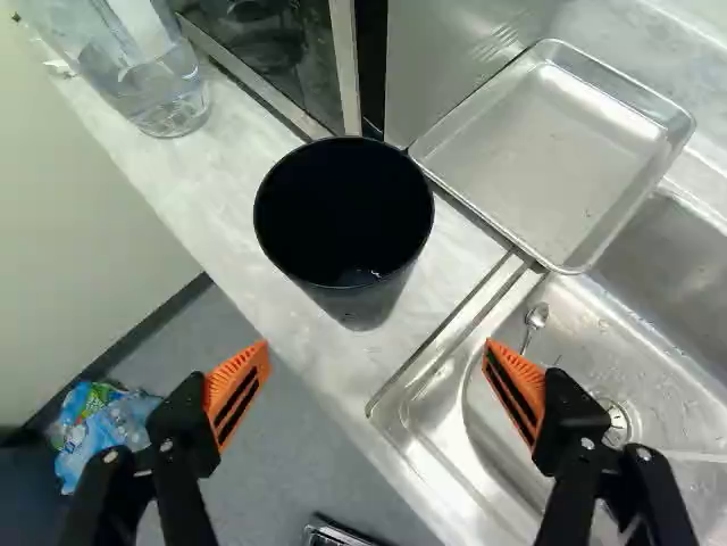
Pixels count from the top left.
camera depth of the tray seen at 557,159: 34.8 cm
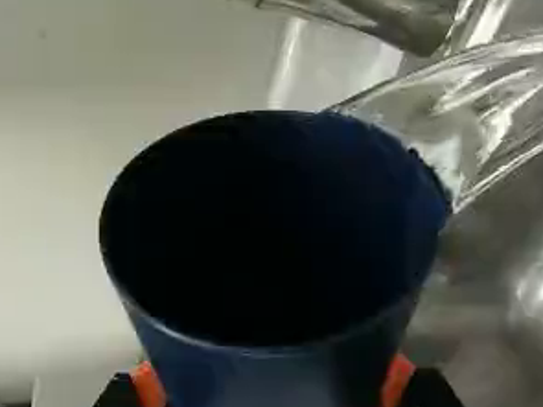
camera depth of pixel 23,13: 38.7 cm
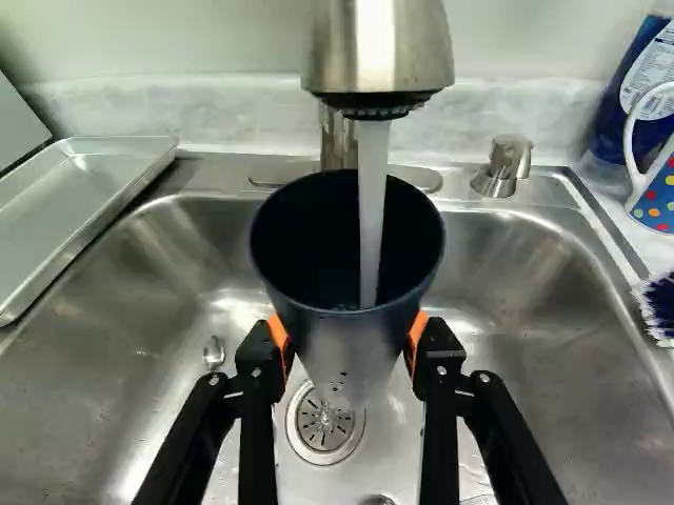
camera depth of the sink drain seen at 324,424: 35.4 cm
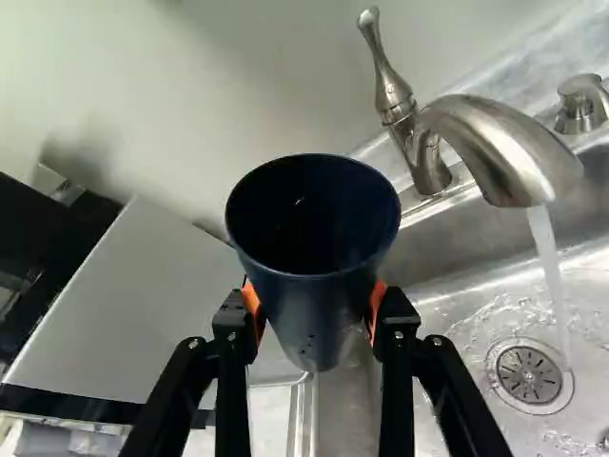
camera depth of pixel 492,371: 38.6 cm
